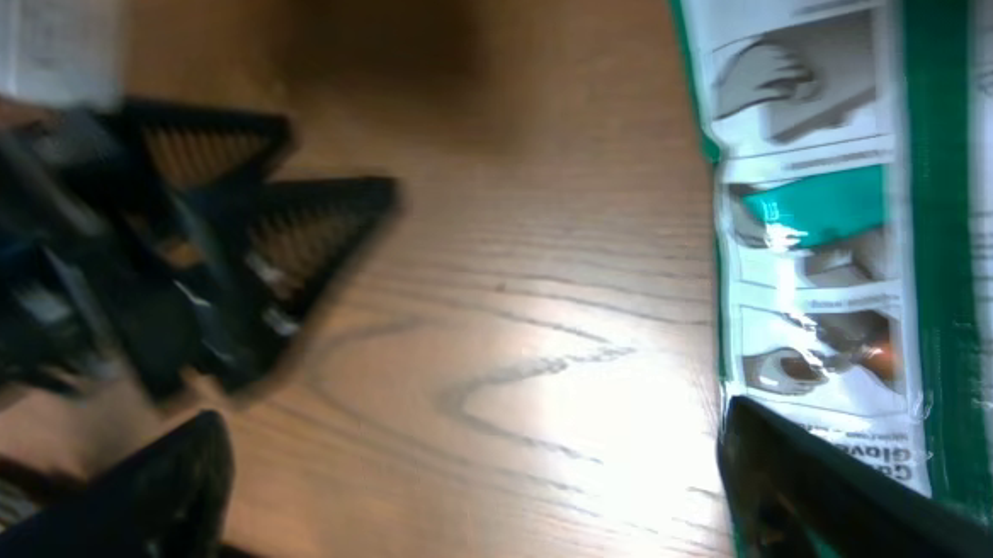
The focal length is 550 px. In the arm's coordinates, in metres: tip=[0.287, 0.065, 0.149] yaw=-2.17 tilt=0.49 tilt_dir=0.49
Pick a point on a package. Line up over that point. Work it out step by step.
Package: at (847, 38)
Where the gripper would land: (624, 261)
Error right in the picture: about 0.066 m
Error up in the picture: about 0.082 m
Picture right, in the arm's axes = (cos(yaw), sin(yaw)) = (cos(-2.17), sin(-2.17)) = (-0.564, -0.826)
Picture up, in the arm's axes = (-sin(yaw), cos(yaw)) = (0.826, -0.564)
Move = error right * picture right + error up * picture up = 0.066 * (-0.564, -0.826) + 0.082 * (0.826, -0.564) = (0.031, -0.101) m
New position = tip + move = (0.287, 0.065) + (0.031, -0.101) = (0.318, -0.036) m
Length of the move = sqrt(0.031^2 + (-0.101)^2) = 0.106 m
Lined up already (within 0.02 m)? 0.106 >= 0.02, so no
